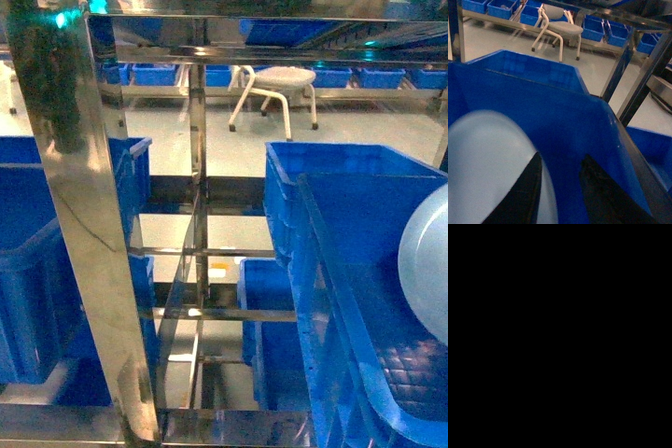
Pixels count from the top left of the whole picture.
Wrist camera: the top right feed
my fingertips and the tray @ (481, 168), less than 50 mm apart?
no
